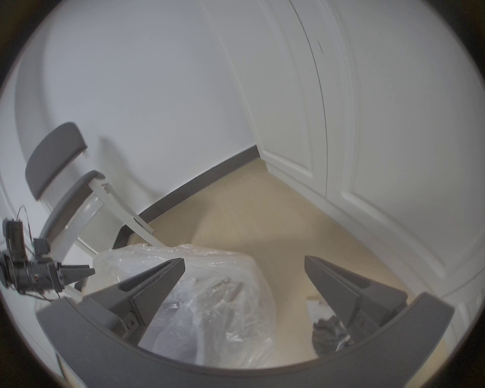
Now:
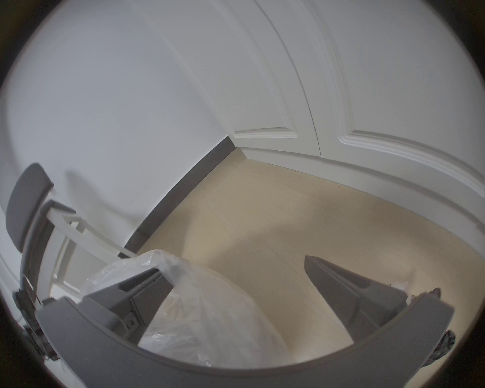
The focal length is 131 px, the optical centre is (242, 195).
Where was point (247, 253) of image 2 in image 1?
[248, 252]
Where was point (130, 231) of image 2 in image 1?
[148, 203]
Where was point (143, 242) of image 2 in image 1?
[156, 215]
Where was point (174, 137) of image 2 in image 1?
[209, 133]
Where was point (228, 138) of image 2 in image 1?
[256, 147]
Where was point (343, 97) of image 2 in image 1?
[353, 168]
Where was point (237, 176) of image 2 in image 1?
[255, 185]
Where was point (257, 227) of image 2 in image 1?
[260, 234]
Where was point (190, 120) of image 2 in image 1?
[226, 121]
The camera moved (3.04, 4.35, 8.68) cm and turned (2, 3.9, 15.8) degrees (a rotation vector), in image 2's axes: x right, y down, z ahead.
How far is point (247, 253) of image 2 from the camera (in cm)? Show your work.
Same point in image 1: (248, 252)
Lens distortion: small
Corrected for the turn = (248, 252) rotated by (-2, -3.9, -15.8) degrees = (255, 255)
Parallax in x = 255 - 247 = 8 px, too small to triangulate
Estimated depth ≈ 31.0 cm
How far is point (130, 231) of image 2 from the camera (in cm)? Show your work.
Same point in image 1: (148, 203)
Lens distortion: too large to triangulate
Estimated depth ≈ 59.9 cm
